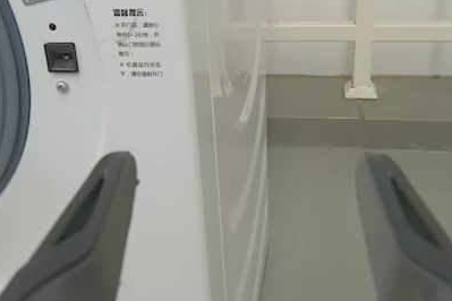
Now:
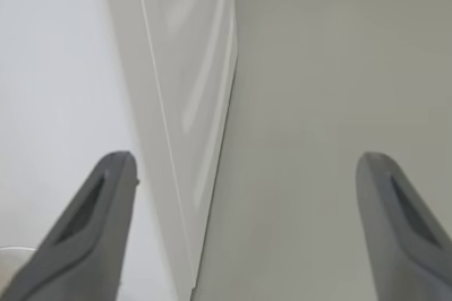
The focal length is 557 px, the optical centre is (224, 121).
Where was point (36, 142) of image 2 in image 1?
out of view
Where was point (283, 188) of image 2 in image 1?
out of view
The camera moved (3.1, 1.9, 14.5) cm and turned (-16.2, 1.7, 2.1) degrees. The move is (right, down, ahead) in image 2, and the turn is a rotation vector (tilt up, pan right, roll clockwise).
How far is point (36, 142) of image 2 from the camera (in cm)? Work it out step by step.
Match in image 1: out of view, so can't triangulate
Depth ≈ 34.5 cm
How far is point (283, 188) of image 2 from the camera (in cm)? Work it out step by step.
Match in image 1: out of view, so can't triangulate
Depth ≈ 63.4 cm
